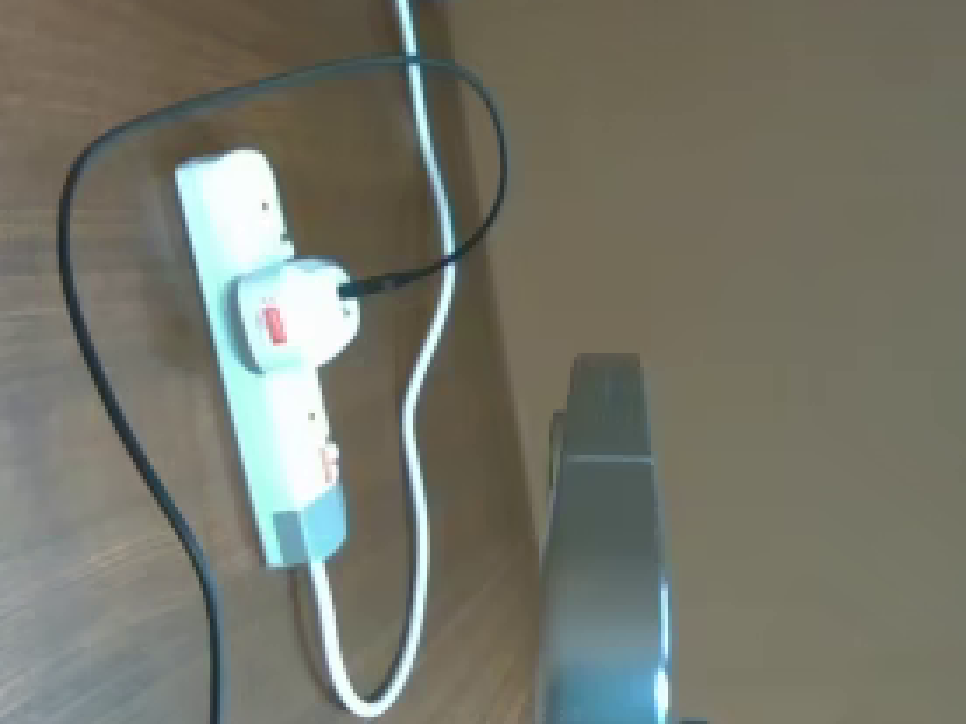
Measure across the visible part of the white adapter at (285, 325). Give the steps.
True size ≈ 20.1 cm
Edges: (245, 151), (337, 546)
Size in the image = √((337 - 245)² + (546 - 151)²) = 406 px
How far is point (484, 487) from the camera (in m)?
0.87
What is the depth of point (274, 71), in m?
0.63
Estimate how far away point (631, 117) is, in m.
0.90
